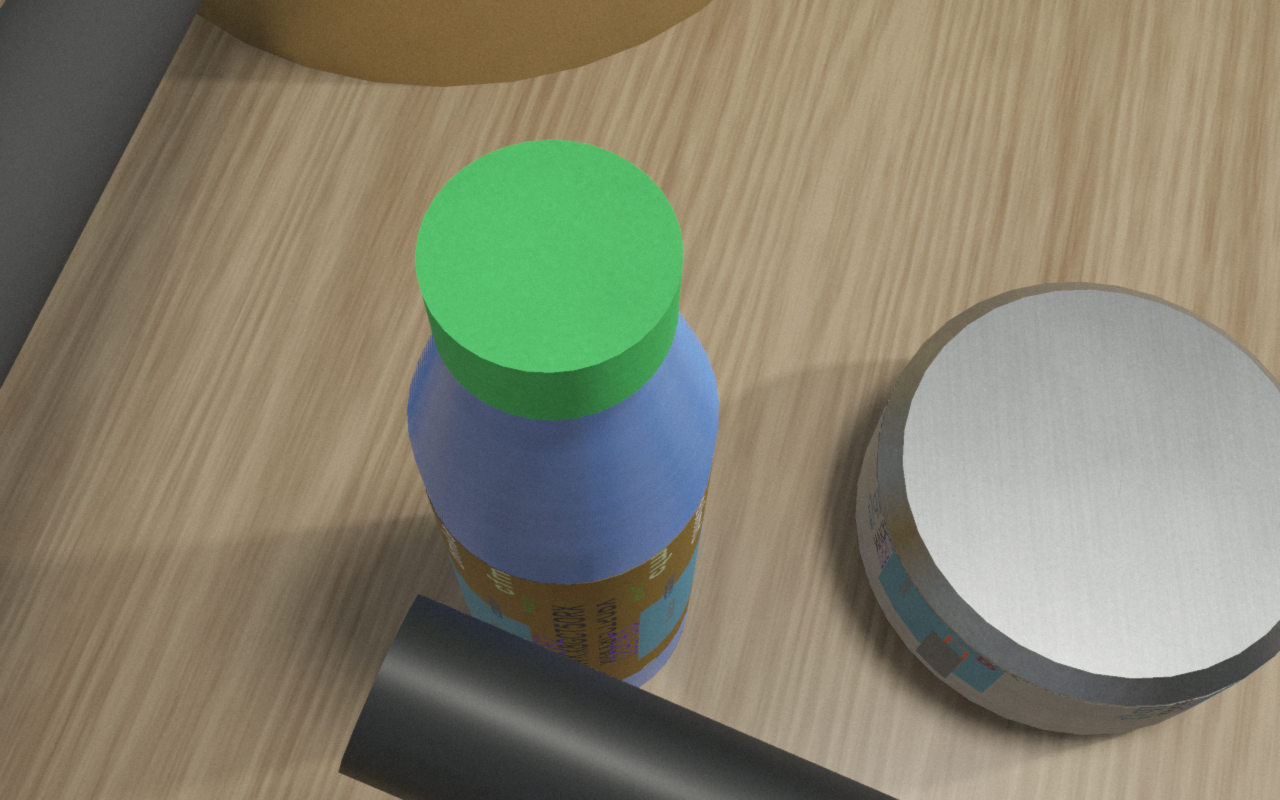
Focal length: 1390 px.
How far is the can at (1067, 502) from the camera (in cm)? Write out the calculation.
Real size: about 8.7 cm
Edge pixels: (1067, 282), (1067, 732)
Size in pixels = 732 - 282 = 450 px
Depth = focal length * real size / size in pixels = 1390 * 8.7 / 450 = 26.9 cm
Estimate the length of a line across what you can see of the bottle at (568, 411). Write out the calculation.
Real size: about 4.2 cm
Edge pixels: (408, 403), (717, 420)
Size in pixels = sqrt((717 - 408)^2 + (420 - 403)^2) = 309 px
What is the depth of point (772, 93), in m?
0.334
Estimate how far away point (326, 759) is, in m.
0.268
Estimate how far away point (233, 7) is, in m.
0.325
